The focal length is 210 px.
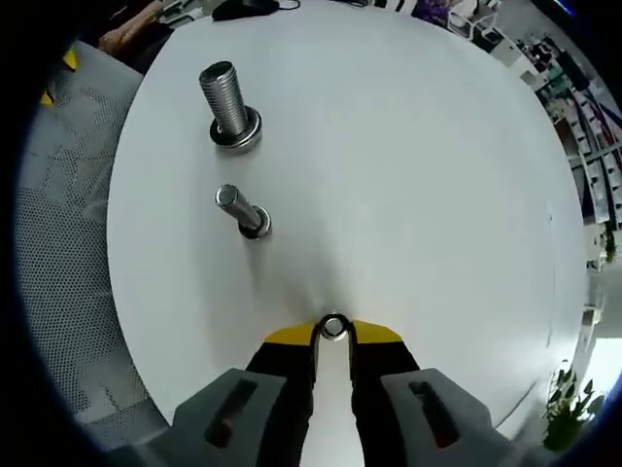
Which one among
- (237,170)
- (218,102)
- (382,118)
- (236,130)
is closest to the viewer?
(218,102)

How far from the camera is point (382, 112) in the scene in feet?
0.51

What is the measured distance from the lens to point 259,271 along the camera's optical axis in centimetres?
12.4

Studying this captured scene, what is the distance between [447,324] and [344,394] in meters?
0.10

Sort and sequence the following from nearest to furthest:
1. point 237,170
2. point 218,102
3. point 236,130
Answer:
point 218,102, point 236,130, point 237,170

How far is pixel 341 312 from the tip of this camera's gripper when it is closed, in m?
0.004

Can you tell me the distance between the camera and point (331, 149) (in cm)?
14.3

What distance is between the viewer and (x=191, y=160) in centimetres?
12.8

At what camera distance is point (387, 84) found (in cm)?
16.4

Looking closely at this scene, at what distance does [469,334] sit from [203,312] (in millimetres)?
222

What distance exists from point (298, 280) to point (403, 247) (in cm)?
7.7

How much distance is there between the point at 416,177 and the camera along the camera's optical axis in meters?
0.15

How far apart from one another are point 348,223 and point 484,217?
0.474 ft

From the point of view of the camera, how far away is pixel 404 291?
0.442 feet

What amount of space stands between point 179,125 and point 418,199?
21.5 centimetres

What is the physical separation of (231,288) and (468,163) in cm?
23.9

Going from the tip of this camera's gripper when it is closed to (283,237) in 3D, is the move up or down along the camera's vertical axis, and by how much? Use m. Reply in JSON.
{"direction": "up", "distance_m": 0.052}

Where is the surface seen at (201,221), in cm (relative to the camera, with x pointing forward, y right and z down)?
(12.3, -8.3, -0.8)

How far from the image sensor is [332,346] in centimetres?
12.3

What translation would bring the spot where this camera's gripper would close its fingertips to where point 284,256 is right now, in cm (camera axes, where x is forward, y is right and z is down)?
(0.0, -3.5, -4.1)

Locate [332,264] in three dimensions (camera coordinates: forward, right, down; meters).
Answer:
(0.131, 0.007, 0.020)

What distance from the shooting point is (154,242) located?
115mm

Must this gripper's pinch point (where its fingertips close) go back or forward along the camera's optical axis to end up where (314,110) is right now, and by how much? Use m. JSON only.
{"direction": "forward", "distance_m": 0.019}

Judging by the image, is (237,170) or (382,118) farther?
(382,118)

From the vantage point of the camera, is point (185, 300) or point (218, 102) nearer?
point (218, 102)

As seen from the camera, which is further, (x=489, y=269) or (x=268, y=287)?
(x=489, y=269)

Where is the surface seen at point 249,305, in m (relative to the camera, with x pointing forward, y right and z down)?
(0.120, -0.047, 0.047)
